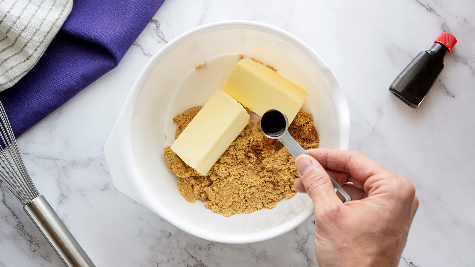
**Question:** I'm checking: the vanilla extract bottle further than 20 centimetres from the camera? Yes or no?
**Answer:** Yes.

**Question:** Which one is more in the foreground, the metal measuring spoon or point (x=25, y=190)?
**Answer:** The metal measuring spoon.

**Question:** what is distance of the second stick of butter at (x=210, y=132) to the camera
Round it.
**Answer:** 32 centimetres.

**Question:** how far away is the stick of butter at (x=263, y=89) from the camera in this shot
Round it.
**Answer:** 33 centimetres.

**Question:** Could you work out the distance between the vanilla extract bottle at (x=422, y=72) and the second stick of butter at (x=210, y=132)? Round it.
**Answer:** 23 centimetres.

